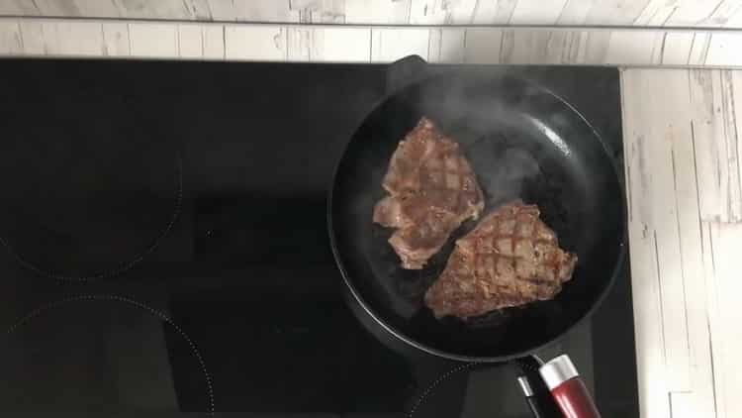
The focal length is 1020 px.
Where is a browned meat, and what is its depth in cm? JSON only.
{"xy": [425, 193], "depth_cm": 97.7}
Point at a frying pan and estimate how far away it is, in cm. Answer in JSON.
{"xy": [504, 169], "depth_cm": 100.5}
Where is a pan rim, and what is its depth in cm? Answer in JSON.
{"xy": [484, 358], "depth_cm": 91.0}
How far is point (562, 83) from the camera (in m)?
1.025
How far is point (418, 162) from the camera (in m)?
0.981
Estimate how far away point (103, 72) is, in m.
1.009
